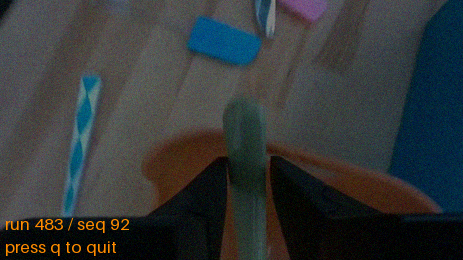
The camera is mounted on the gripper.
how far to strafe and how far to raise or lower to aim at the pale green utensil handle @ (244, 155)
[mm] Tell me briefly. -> 4 mm to the left and 10 mm up should do it.
